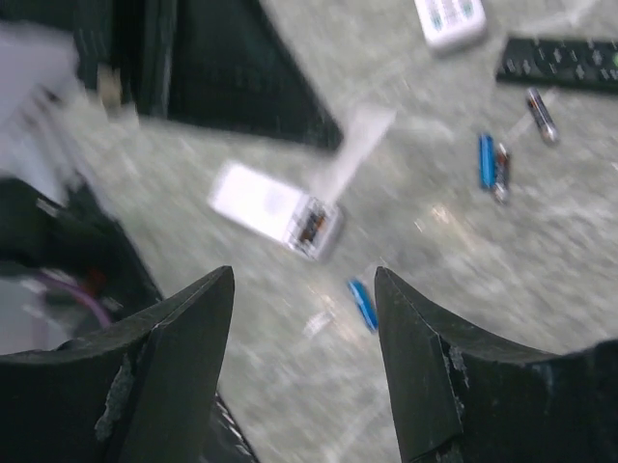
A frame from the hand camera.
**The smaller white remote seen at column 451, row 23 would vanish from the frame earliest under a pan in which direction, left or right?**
left

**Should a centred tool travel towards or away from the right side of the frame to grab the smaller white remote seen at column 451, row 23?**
towards

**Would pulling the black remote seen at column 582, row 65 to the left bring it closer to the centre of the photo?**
yes

